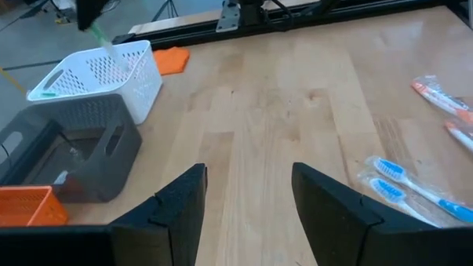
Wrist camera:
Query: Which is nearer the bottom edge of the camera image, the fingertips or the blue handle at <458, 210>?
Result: The blue handle at <458, 210> is nearer the bottom of the camera image than the fingertips.
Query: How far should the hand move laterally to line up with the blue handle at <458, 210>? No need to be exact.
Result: About 8 in right.
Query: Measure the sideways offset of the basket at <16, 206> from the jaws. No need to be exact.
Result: Just about 12 in left.
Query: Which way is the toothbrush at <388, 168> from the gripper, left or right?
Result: Right, that's it.
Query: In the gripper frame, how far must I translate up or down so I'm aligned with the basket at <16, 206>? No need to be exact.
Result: A correction of 6 in down.
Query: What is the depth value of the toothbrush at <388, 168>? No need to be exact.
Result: Close to 11 in.
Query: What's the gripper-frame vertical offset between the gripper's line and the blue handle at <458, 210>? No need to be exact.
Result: That's 4 in down, gripper frame.
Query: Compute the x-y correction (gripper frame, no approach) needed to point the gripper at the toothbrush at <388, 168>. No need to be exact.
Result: Shift 7 in right and 3 in down.
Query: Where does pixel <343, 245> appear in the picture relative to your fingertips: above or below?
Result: Pixel <343, 245> appears below the fingertips in the picture.
